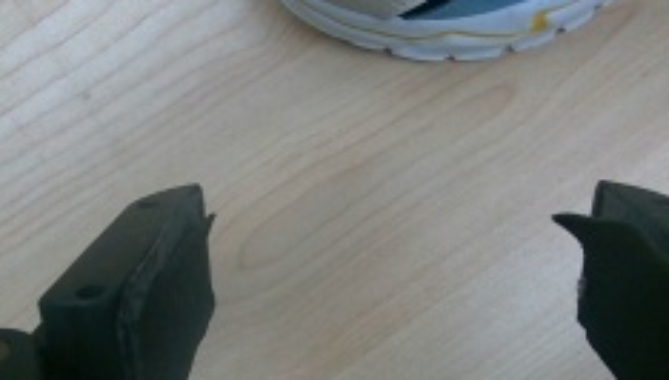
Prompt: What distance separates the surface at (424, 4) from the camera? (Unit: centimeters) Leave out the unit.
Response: 16.7

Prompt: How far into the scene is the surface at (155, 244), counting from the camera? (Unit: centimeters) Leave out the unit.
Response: 8.8

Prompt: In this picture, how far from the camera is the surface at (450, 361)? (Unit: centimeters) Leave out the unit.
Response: 19.8

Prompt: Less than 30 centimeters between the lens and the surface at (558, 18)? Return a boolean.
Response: True

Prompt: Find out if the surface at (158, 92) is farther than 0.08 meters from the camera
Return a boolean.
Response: True

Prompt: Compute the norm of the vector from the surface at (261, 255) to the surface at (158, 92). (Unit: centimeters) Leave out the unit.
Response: 6.2

